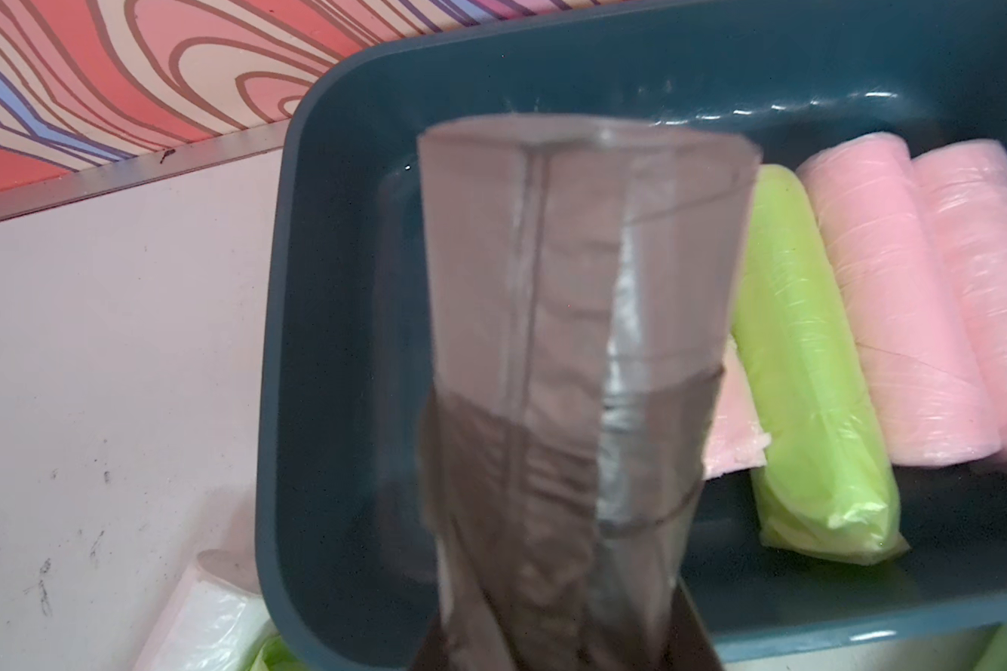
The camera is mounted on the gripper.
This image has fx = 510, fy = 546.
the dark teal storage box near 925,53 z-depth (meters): 0.269
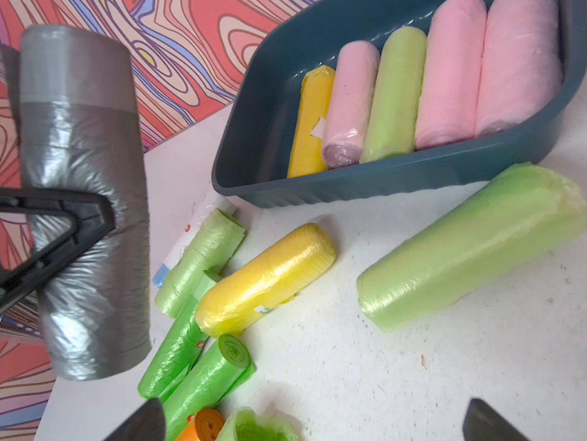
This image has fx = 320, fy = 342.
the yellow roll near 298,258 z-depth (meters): 0.300
